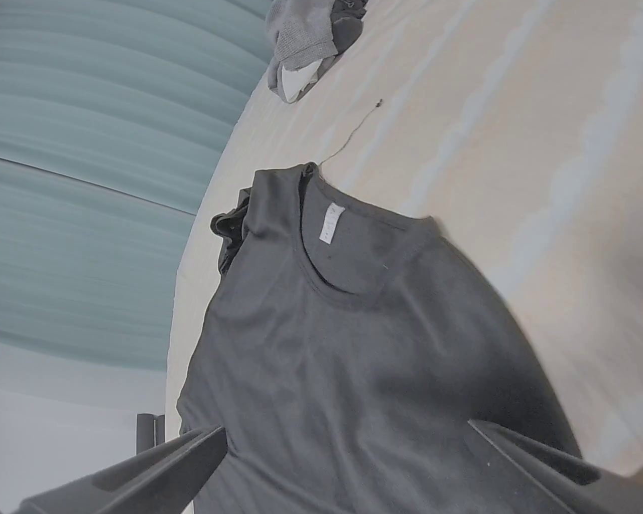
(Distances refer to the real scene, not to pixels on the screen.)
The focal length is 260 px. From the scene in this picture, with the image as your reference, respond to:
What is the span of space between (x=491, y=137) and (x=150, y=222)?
1.846 metres

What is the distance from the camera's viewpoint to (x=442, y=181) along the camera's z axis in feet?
0.455

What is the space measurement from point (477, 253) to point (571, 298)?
0.046m

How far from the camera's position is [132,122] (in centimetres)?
118.4

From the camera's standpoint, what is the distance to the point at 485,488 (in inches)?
2.58

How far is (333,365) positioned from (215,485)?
307mm

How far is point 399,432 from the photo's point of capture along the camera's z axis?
10.7 centimetres

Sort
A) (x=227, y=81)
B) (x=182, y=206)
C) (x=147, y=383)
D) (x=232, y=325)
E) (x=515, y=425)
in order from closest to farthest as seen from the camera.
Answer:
(x=515, y=425)
(x=232, y=325)
(x=227, y=81)
(x=182, y=206)
(x=147, y=383)

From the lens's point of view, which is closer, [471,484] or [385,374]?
[471,484]

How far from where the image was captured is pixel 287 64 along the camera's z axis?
0.356 meters

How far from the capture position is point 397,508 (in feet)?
0.289

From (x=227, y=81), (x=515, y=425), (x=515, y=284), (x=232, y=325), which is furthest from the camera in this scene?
(x=227, y=81)

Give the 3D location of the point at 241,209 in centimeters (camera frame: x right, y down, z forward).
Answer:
(-12.0, -7.3, 38.6)

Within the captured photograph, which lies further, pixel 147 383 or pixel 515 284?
pixel 147 383

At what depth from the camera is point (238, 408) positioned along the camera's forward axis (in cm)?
25.7

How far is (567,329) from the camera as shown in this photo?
2.70 inches

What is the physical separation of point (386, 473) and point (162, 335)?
248.8 cm

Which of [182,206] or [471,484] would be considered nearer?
[471,484]

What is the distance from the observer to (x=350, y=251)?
18.1cm

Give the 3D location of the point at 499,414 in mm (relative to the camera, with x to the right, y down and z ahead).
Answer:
(69, 59, 75)

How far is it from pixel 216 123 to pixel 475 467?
66.52 inches

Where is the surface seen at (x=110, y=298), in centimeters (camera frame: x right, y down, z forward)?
(-163.5, 26.1, 168.4)

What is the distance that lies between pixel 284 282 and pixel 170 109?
152.1cm
